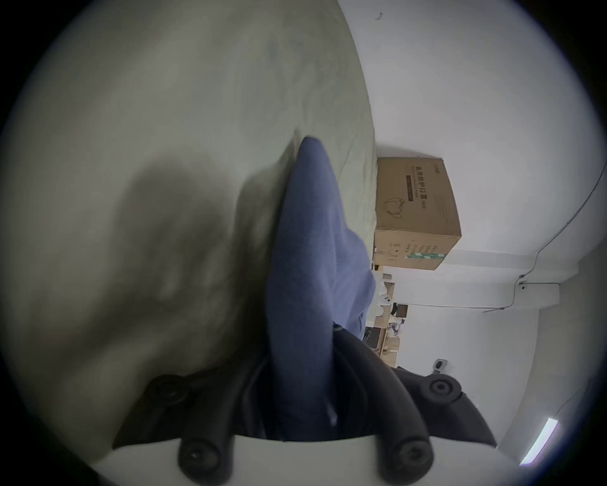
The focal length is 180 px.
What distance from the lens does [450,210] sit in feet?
2.529

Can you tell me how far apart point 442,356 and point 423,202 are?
9.823ft

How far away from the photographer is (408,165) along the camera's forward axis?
994 millimetres

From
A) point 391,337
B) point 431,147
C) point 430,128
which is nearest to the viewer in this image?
point 430,128

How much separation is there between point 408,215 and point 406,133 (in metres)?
0.538

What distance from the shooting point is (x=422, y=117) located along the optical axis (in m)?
0.716

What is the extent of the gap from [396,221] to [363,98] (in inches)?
24.64

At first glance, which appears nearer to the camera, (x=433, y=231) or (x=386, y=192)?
(x=433, y=231)

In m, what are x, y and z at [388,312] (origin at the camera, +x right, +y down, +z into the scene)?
(0.888, 0.725, 1.672)

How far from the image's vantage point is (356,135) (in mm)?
291

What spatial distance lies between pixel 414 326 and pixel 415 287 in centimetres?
68.1

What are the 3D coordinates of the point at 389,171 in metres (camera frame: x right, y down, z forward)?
(0.552, -0.470, 1.024)

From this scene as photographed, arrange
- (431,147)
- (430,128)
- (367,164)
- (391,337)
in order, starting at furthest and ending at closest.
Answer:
(391,337) > (431,147) > (430,128) > (367,164)

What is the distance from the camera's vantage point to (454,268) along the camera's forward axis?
2025 mm

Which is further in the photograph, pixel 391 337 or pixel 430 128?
pixel 391 337

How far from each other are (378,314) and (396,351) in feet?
6.096

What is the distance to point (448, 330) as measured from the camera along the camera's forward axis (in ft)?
7.215

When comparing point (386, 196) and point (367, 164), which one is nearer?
point (367, 164)

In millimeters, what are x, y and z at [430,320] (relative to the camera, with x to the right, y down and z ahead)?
(2164, 1321, 2401)

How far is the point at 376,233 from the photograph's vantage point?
918 mm

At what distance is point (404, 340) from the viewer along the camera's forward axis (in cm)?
242.9

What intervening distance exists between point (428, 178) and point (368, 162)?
2.479 feet

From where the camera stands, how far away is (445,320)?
2.291 meters
